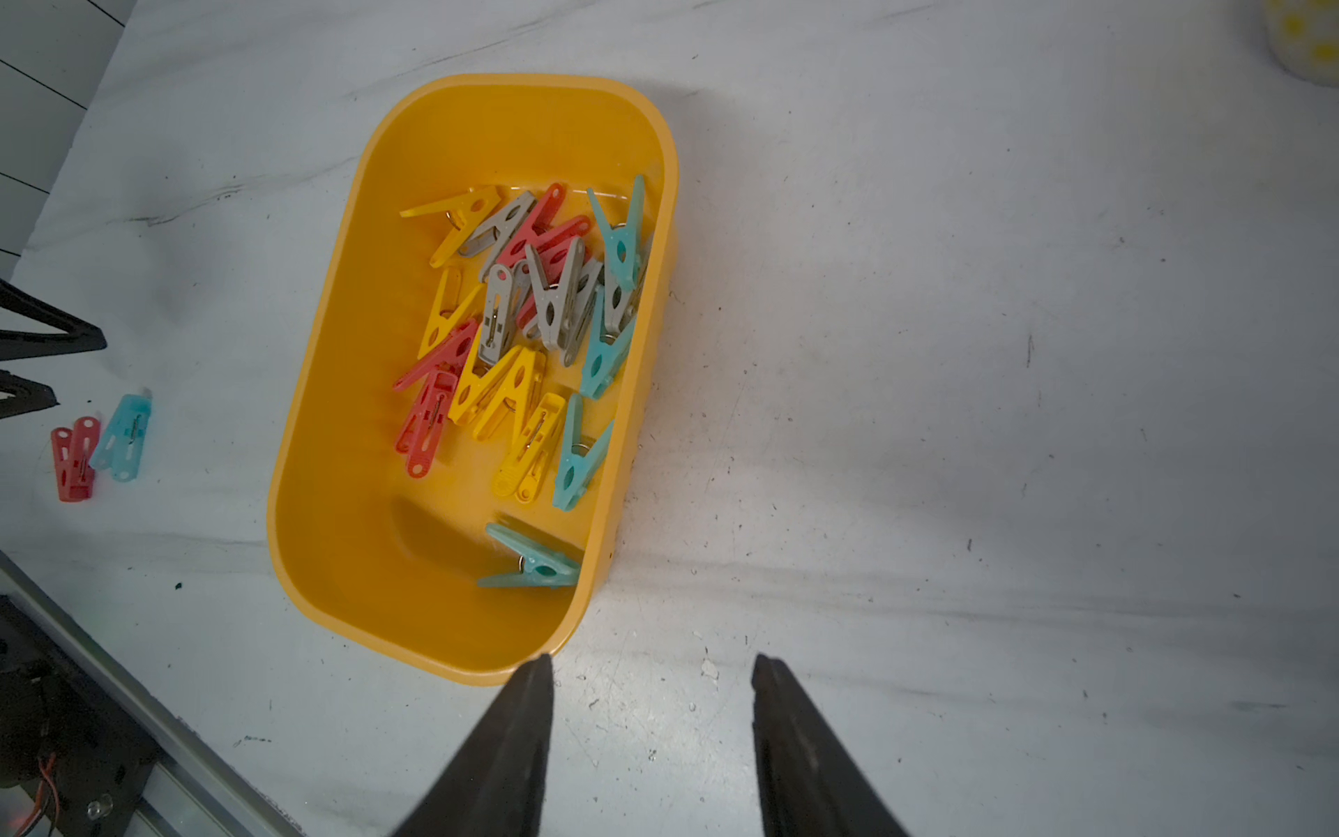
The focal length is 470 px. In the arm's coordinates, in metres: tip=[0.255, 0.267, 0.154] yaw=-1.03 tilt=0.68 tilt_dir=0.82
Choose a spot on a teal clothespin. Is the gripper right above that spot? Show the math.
Teal clothespin: at (546, 568)
Going straight down, the gripper lands at: (720, 587)
Error right in the image ≈ -0.088 m
Error up in the image ≈ 0.007 m
Image right, in the arm's axes = (cos(yaw), sin(yaw)) = (cos(-1.03), sin(-1.03)) = (0.515, -0.857)
Image up, in the arm's axes = (-sin(yaw), cos(yaw)) = (0.857, 0.515)
Move = error right * image right + error up * image up = -0.088 * (0.515, -0.857) + 0.007 * (0.857, 0.515) = (-0.039, 0.079) m
New position = tip + move = (0.255, 0.267) + (-0.039, 0.079) = (0.216, 0.346) m
Length of the move = sqrt((-0.039)^2 + 0.079^2) = 0.088 m
Lined up (within 0.02 m)? 0.088 >= 0.02, so no
